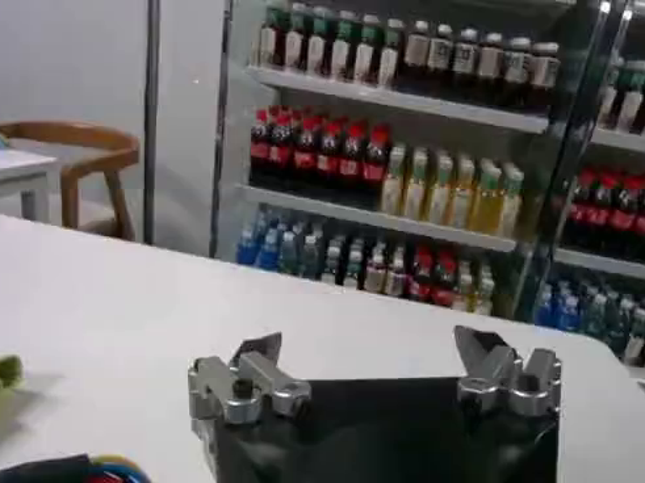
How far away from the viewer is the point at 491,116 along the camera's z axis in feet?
3.91

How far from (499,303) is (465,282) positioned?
13.8cm

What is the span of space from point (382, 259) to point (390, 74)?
0.56 m

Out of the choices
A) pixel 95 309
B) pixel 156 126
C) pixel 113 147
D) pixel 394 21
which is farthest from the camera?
pixel 156 126

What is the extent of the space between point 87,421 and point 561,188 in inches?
45.63

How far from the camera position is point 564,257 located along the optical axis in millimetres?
1221

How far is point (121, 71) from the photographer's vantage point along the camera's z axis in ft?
6.62

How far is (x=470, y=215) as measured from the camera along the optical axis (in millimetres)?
1304

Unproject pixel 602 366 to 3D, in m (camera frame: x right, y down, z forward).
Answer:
(0.360, 0.161, 0.523)

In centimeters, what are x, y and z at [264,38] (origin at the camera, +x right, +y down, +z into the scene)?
(-16.6, -59.3, 129.8)

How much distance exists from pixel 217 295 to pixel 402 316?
246mm

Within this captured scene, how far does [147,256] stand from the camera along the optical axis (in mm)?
660

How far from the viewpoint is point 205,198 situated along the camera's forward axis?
2.09 meters

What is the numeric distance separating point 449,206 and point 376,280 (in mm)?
324

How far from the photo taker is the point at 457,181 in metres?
1.28

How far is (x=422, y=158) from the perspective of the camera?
1.29m

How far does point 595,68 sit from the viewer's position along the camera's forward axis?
1014mm

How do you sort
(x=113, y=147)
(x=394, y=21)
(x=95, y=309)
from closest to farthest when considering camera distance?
(x=95, y=309) → (x=394, y=21) → (x=113, y=147)

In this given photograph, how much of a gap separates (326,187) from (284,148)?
0.17 m

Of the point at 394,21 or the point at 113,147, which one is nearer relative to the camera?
the point at 394,21

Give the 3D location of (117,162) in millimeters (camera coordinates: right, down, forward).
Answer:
(-701, -273, 1565)

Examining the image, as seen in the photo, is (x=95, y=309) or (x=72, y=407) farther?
(x=95, y=309)

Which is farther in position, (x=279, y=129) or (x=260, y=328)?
(x=279, y=129)
